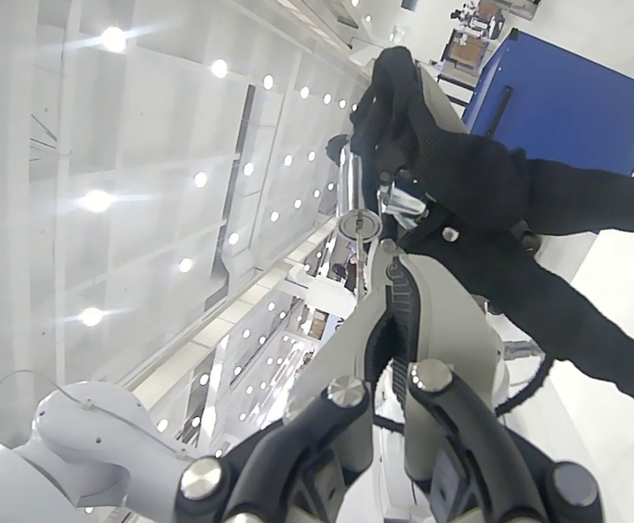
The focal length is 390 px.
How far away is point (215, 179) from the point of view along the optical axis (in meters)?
5.198

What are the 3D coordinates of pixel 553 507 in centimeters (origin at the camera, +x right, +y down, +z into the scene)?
(4.1, 4.3, 5.9)

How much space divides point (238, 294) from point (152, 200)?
2291 millimetres

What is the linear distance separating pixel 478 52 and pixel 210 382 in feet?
19.527

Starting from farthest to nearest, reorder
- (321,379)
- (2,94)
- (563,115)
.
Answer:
(2,94) → (563,115) → (321,379)

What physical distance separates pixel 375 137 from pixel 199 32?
4.752 m

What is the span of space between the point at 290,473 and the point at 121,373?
547.0cm

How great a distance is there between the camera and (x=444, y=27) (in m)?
5.501

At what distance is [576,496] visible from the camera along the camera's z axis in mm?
59

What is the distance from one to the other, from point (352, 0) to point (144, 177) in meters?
4.103

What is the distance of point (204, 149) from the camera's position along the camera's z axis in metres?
4.855

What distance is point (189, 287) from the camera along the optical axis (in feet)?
18.103

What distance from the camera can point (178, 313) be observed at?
5457 mm

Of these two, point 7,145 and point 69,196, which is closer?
point 7,145

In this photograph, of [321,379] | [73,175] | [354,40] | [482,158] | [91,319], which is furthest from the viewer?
[354,40]

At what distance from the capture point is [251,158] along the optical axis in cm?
573.1

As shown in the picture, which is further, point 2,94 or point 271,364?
point 271,364

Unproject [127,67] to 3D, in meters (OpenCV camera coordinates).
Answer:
(-1.612, -1.672, 3.626)

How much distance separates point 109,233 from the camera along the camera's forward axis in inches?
161.06

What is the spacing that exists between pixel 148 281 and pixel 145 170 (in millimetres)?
1314

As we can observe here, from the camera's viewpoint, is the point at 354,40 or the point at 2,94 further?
the point at 354,40

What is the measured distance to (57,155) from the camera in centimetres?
337.5

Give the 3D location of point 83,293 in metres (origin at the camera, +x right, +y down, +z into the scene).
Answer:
(-2.240, 0.315, 4.055)
